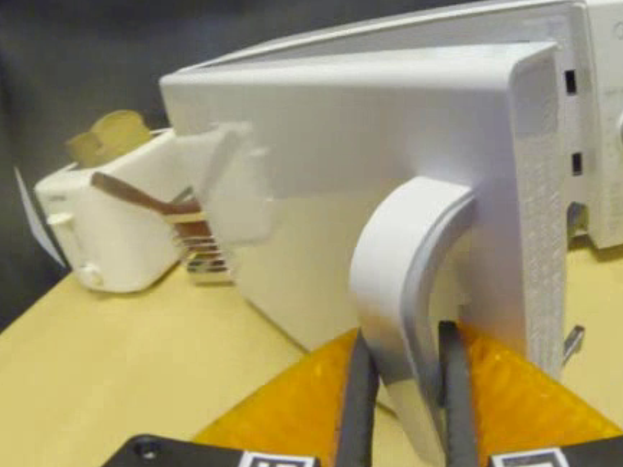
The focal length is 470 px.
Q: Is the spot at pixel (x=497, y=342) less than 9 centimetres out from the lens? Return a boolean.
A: False
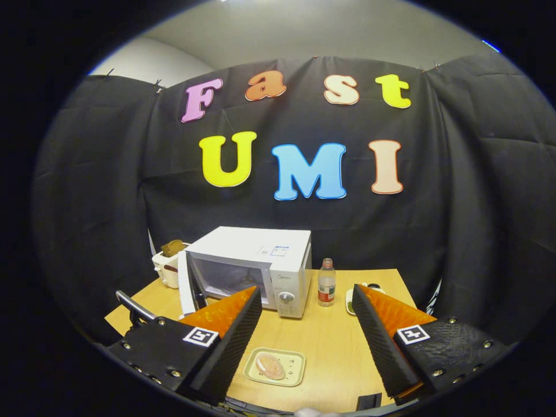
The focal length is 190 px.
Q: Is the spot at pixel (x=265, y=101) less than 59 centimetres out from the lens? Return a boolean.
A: False
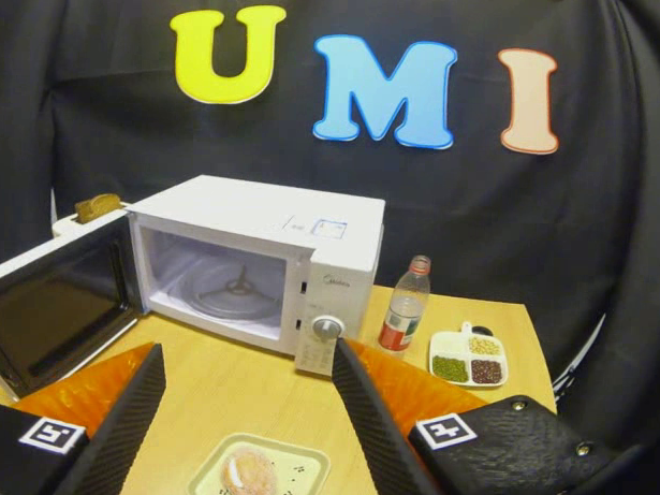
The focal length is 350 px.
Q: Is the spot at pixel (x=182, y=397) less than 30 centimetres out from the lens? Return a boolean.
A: False
